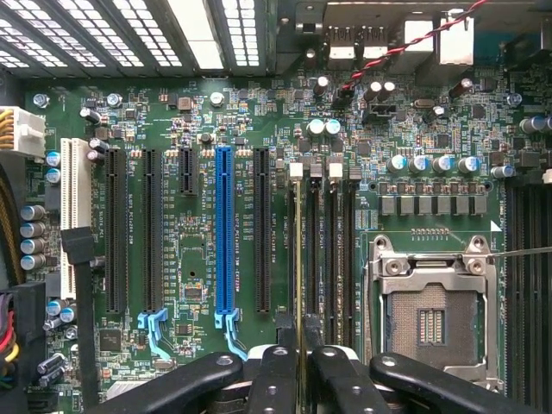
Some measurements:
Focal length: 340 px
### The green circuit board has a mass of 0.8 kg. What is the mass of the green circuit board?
The green circuit board has a mass of 0.8 kg.

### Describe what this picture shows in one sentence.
A robot gripper is positioned over a green computer motherboard with expansion slots, memory slots and an empty processor socket.

### Less than 8 cm from the camera: is that where the motherboard at 198,104 is?
No.

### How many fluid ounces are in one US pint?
16 fluid ounces

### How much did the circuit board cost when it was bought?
Can't tell from the photo.

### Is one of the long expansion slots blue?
Yes, one is blue.

